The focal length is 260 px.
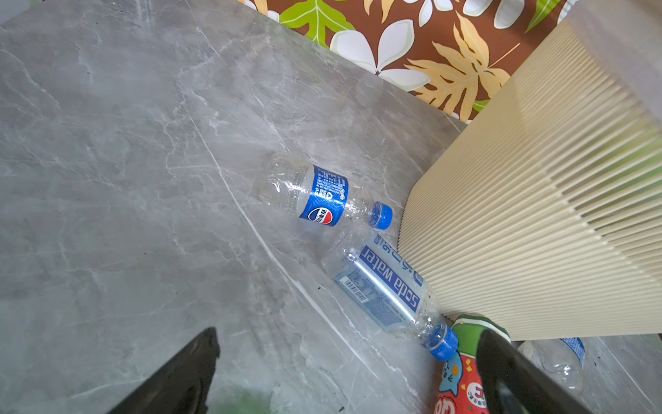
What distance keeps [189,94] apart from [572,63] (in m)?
0.391

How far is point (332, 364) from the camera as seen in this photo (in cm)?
25.7

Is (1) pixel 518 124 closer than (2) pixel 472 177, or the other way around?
(1) pixel 518 124

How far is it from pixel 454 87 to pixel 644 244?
510 millimetres

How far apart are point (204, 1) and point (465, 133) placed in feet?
1.509

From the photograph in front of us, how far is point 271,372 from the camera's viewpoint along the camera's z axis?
23.7 centimetres

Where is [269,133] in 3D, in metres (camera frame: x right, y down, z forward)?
(-0.083, -0.094, 0.360)

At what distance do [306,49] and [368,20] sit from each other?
134mm

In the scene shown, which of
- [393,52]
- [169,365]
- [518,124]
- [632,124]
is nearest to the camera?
[169,365]

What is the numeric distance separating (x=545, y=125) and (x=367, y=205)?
174mm

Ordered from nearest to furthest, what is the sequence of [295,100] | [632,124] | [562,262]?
[632,124]
[562,262]
[295,100]

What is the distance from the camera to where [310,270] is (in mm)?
293

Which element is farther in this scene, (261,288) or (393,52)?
(393,52)

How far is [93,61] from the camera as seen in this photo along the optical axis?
0.310 m

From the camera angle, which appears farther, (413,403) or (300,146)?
(300,146)

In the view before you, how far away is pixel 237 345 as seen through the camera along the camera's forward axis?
0.776 ft

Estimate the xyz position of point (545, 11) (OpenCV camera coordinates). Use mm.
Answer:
(385, -328, 439)

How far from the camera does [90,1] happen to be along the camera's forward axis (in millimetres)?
349

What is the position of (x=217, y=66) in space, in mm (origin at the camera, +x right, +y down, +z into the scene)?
(-161, -189, 381)

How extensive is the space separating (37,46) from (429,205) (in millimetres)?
463

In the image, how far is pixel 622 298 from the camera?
0.187 meters

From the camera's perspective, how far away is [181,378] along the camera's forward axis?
80 millimetres

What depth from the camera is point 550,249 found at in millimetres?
188
